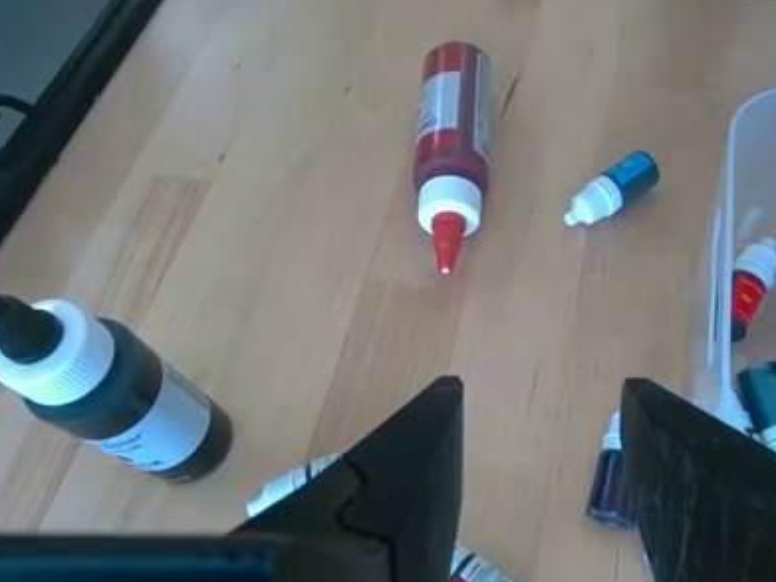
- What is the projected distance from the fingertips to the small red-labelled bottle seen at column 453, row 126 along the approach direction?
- Approx. 8.0 in.
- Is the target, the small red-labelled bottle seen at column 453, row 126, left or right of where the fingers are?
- Left.
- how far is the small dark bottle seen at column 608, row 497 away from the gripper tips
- Approx. 5.0 in.
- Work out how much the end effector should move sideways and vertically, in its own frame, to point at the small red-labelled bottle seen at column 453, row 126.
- 0.9 in to the left and 1.4 in up.
